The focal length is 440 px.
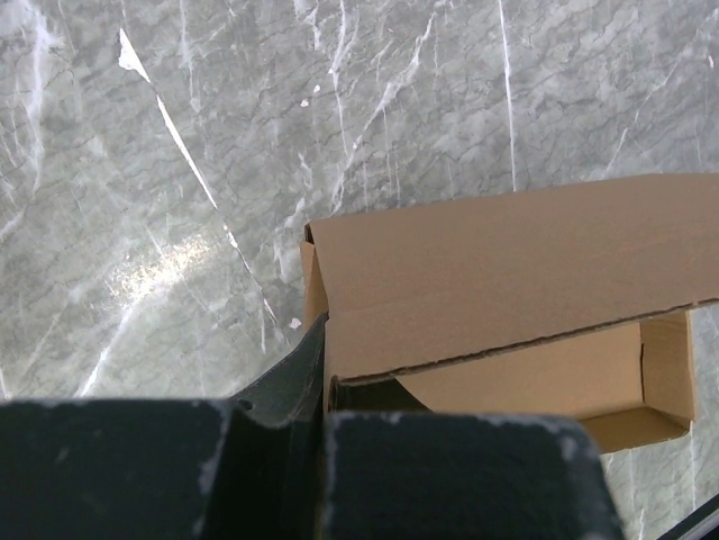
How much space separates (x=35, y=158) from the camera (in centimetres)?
21.5

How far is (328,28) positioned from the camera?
243 mm

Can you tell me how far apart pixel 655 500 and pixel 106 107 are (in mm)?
420

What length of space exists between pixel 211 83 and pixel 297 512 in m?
0.224

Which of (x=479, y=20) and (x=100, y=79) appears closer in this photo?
(x=100, y=79)

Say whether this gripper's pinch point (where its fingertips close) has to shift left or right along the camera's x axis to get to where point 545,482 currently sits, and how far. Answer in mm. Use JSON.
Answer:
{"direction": "right", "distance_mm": 19}

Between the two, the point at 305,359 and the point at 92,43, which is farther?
the point at 92,43

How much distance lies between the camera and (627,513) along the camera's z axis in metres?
0.297

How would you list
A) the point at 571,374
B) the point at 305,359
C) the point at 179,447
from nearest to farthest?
the point at 179,447, the point at 305,359, the point at 571,374

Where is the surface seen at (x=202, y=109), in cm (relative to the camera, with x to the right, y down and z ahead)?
(-8.2, -8.6, 23.1)

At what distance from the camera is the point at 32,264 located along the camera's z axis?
21.7 cm

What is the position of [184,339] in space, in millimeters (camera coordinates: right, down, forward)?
(-92, 35, 233)

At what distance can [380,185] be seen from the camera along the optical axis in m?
0.252

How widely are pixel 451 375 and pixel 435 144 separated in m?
0.133

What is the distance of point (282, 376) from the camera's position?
91 millimetres

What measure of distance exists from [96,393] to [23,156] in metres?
0.123

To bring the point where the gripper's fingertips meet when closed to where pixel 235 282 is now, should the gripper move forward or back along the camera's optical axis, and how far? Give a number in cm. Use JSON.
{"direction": "forward", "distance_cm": 8.8}

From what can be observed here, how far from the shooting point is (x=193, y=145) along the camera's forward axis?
0.231 meters

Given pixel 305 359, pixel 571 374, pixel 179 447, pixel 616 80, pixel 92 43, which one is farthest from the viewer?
pixel 616 80

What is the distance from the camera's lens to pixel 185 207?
0.231 meters

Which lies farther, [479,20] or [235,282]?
[479,20]

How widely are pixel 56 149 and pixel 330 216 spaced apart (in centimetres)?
14.2

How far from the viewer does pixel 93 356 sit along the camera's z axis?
0.736ft

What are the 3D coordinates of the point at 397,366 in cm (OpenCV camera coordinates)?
(0.9, 2.1, 9.9)

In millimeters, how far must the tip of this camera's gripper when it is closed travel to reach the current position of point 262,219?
111

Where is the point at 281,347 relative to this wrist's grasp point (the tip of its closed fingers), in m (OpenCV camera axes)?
(-0.037, 0.023, 0.095)

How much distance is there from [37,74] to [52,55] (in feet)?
0.039
